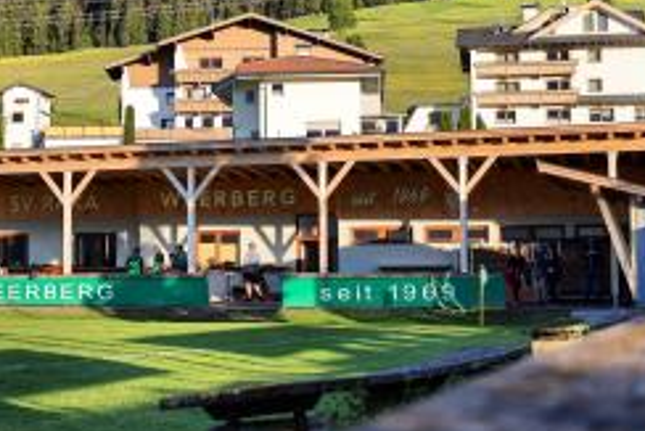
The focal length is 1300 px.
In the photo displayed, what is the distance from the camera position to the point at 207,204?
38.4 m

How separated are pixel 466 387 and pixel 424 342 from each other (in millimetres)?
17448

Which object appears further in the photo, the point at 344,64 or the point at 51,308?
the point at 344,64

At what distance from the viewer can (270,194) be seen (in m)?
38.1

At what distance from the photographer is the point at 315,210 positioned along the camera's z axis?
38.0 metres

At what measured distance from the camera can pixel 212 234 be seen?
38418mm

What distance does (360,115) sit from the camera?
5254cm

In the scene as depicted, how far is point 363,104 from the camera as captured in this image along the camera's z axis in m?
53.6

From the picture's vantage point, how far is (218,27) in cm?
6620

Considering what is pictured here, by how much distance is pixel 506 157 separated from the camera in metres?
33.0

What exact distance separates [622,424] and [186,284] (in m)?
29.1

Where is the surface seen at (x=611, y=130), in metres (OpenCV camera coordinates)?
(6.85, -2.01, 31.43)

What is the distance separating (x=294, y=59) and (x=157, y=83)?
18626mm

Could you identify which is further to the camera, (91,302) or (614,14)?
(614,14)

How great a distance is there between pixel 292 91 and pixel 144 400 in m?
41.5

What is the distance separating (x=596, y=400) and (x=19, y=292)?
101 ft

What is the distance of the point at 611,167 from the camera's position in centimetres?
3070

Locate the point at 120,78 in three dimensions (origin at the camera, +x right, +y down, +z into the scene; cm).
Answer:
(-1133, -770, 7237)

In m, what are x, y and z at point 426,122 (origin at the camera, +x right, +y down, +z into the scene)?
(4.58, -4.09, 57.87)

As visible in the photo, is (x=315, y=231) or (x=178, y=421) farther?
(x=315, y=231)

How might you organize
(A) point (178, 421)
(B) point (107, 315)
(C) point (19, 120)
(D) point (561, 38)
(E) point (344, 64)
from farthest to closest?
(C) point (19, 120), (D) point (561, 38), (E) point (344, 64), (B) point (107, 315), (A) point (178, 421)

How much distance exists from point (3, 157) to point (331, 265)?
978cm

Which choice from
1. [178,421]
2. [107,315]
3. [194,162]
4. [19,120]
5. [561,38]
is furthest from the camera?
[19,120]
